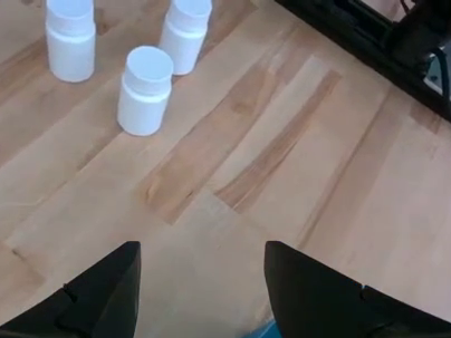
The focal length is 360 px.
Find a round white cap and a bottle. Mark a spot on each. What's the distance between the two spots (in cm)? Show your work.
Round white cap: at (150, 65), depth ≈ 27.2 cm
Bottle: at (145, 93), depth ≈ 27.9 cm
Gap in the image plane ≈ 2.0 cm
Depth gap = 27.9 − 27.2 = 0.7 cm
Total distance = √(gap in the image plane² + depth gap²) = √(2.0² + 0.7²) = 2.1 cm
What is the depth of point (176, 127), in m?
0.341
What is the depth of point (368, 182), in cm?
36.5
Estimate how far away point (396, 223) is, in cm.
35.1
